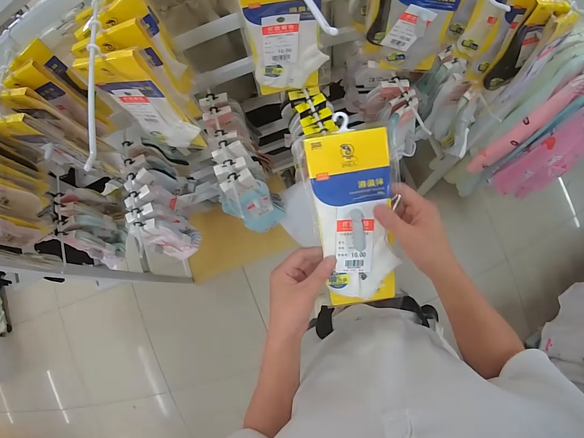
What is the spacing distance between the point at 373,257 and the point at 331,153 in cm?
14.6

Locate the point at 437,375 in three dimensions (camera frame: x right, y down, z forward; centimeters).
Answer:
(14.8, 16.5, 29.4)

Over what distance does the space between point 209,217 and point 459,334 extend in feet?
4.725

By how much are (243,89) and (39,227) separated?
0.557 m

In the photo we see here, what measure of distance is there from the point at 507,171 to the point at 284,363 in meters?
0.887

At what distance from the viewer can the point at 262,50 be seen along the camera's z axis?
0.393 meters

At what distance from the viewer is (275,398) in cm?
41.6

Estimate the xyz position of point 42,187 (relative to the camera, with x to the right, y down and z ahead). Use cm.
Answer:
(-49.5, -5.6, 51.8)

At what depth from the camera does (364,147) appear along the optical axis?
347mm

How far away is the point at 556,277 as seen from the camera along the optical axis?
1.403 metres

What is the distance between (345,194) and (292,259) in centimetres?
10.9

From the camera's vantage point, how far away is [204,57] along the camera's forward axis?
23.31 inches

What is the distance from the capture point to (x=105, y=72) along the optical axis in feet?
0.965

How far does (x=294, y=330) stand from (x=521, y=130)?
82.7cm

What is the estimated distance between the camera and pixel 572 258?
56.20 inches

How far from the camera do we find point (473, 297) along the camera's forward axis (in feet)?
1.168

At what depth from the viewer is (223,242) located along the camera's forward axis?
162.7 cm

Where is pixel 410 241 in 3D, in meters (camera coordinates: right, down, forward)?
(0.136, 0.027, 0.366)
